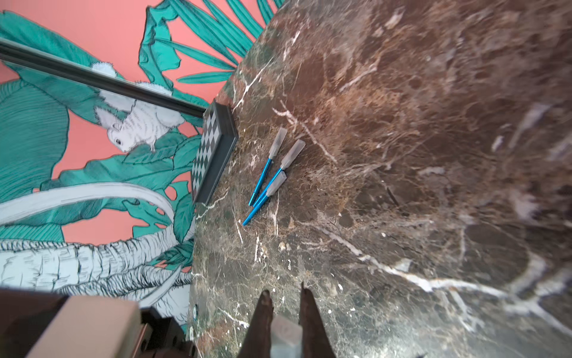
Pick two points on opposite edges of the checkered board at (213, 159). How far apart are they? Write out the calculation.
True size ≈ 25.4 cm
Edge pixels: (204, 203), (225, 105)
Size in the image = √((225 − 204)² + (203 − 105)²) = 100 px
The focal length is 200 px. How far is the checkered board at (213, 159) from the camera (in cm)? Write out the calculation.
Distance = focal length × true size ÷ size in the image = 200 × 25.4 ÷ 100 = 50.8 cm
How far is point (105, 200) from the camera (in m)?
0.583
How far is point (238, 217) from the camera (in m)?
0.401
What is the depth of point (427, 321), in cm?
13.7
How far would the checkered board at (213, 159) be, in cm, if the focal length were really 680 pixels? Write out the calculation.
Distance = focal length × true size ÷ size in the image = 680 × 25.4 ÷ 100 = 172.7 cm
